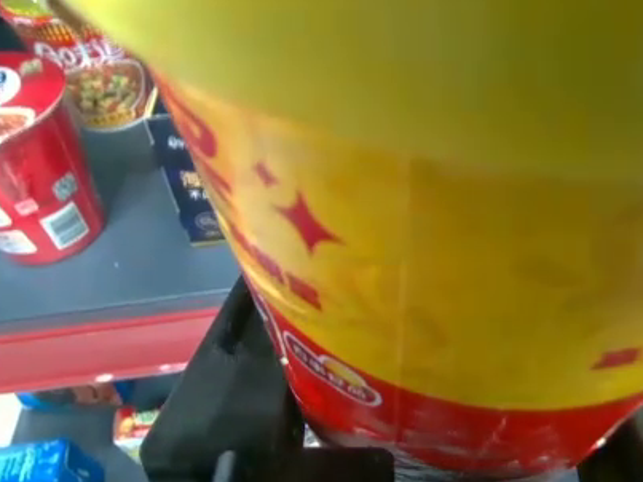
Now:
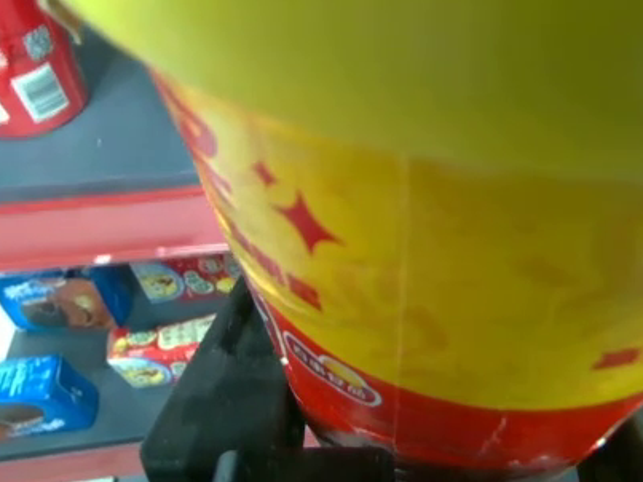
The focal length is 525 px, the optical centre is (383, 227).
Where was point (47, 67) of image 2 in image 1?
[71, 205]
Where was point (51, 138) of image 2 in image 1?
[73, 261]
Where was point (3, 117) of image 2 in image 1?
[31, 249]
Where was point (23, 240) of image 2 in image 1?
[47, 360]
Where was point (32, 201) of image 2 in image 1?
[56, 326]
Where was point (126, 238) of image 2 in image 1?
[141, 354]
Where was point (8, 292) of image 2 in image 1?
hidden
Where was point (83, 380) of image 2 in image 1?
[90, 460]
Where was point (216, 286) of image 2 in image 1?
hidden
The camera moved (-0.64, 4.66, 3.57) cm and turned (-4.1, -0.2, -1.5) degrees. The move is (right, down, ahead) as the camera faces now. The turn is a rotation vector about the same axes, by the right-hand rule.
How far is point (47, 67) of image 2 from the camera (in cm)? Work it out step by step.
Same point in image 1: (71, 205)
Lens distortion: small
Corrected for the turn = (71, 205) rotated by (4.1, 0.2, 1.5) degrees = (73, 159)
Disparity in y = 159 − 67 = 92 px
Pixels from centre = 159 − 227 = -68 px
Depth = (focal length × move down − pixels from centre × move ahead) ÷ disparity = (525 × 4.66 − (-68) × 3.57) ÷ 92 = (2446.5 − (-242.76)) ÷ 92 = 2689.26 ÷ 92 = 29.2 cm
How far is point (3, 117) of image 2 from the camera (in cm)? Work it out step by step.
Same point in image 1: (31, 249)
Lens distortion: small
Corrected for the turn = (31, 249) rotated by (4.1, 0.2, 1.5) degrees = (34, 202)
Disparity in y = 202 − 117 = 85 px
Pixels from centre = 202 − 227 = -25 px
Depth = (focal length × move down − pixels from centre × move ahead) ÷ disparity = (525 × 4.66 − (-25) × 3.57) ÷ 85 = (2446.5 − (-89.25)) ÷ 85 = 2535.75 ÷ 85 = 29.8 cm
